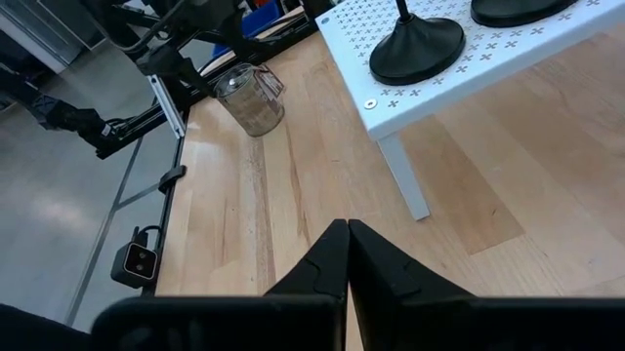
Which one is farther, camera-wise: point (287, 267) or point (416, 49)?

point (287, 267)

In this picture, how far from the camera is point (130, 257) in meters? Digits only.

0.410

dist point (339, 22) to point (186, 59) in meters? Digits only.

0.212

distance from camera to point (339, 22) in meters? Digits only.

0.327

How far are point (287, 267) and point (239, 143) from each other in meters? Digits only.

0.270

